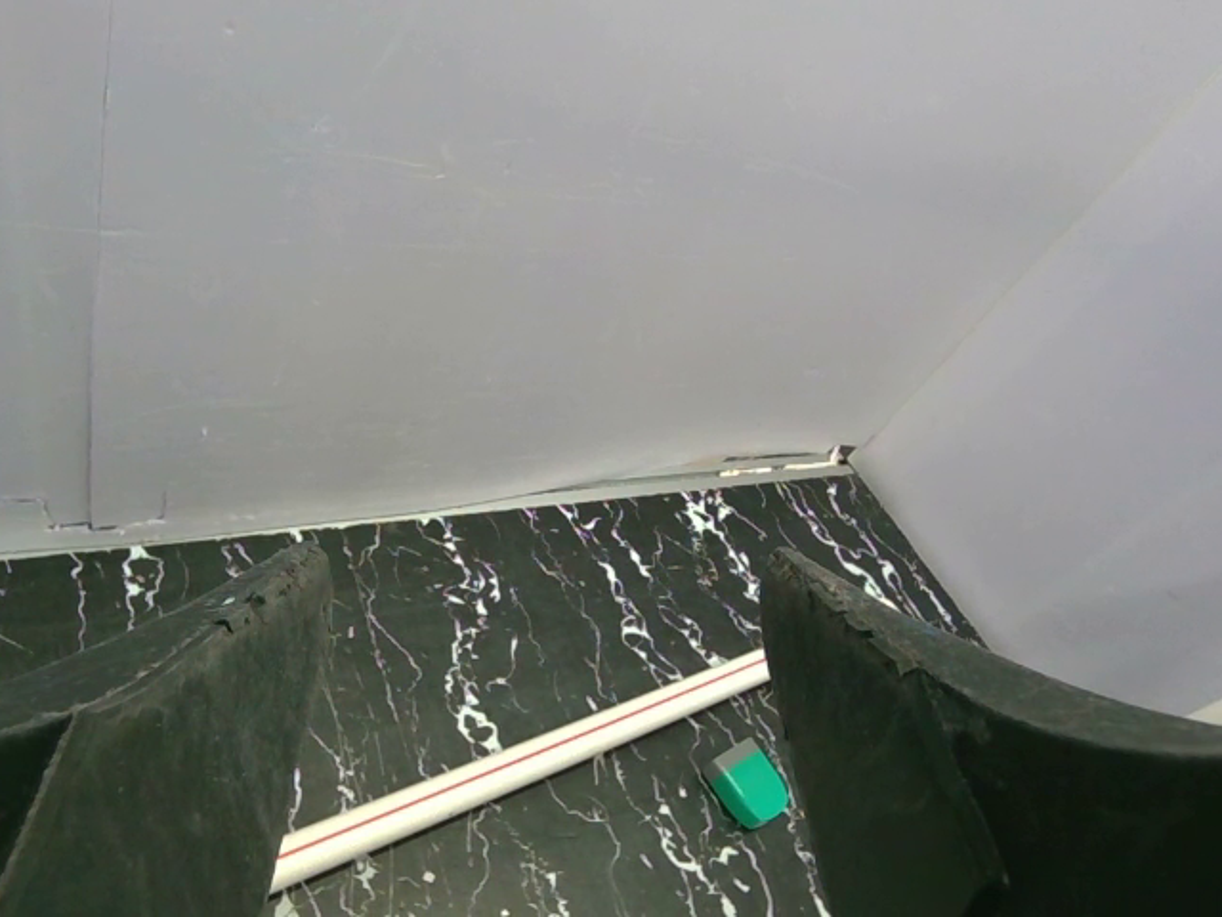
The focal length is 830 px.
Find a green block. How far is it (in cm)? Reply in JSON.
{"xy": [741, 778], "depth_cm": 56.8}
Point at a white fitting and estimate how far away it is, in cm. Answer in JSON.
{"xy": [365, 830], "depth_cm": 45.4}
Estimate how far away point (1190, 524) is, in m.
0.68
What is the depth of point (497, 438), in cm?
64.7
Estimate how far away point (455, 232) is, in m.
0.48
